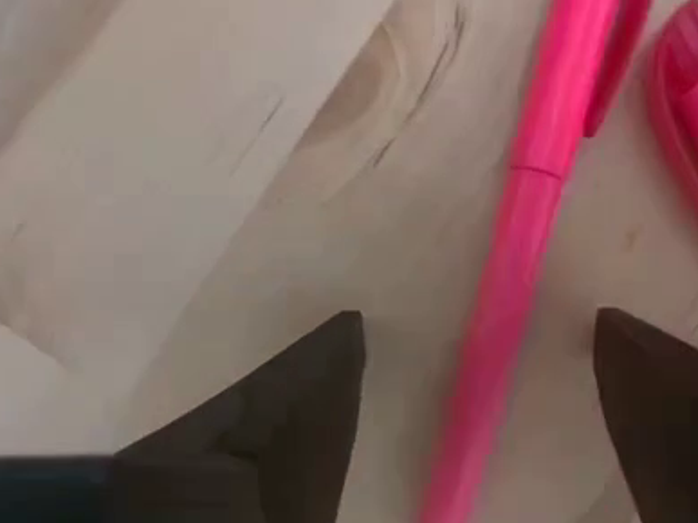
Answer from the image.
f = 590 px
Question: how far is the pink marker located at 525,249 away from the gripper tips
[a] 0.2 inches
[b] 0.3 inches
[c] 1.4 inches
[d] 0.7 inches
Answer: [d] 0.7 inches

